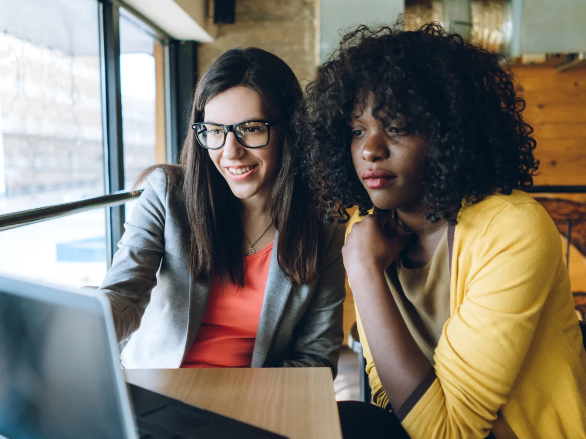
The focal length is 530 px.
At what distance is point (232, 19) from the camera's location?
342 centimetres

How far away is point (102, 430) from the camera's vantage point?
505mm

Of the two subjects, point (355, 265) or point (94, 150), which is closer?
point (355, 265)

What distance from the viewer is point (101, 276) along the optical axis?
2661 millimetres

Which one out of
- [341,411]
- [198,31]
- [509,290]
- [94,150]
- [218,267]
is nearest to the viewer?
[509,290]

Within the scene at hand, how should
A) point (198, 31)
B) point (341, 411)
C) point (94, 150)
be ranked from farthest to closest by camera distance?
point (198, 31) > point (94, 150) > point (341, 411)

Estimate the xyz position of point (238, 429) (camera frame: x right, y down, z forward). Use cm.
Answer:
(-7, 26, 65)

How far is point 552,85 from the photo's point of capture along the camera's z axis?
373 centimetres

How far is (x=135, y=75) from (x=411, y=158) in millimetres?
2317

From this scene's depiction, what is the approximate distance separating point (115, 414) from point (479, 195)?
0.71 m

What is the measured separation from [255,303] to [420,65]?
2.07 ft

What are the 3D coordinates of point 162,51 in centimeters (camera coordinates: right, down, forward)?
(-83, -107, 336)

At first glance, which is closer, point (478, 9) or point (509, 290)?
point (509, 290)

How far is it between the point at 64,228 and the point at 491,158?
1.85m

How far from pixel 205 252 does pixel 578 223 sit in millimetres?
3339

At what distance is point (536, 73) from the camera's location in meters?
3.72

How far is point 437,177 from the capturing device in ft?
3.07

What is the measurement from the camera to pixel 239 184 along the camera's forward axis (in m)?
1.19

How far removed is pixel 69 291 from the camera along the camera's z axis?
472mm

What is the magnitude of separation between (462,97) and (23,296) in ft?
2.49

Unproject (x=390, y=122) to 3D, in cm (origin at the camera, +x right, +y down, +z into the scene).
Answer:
(17, -17, 94)

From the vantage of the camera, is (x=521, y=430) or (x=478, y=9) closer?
(x=521, y=430)

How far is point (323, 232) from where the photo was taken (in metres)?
1.26
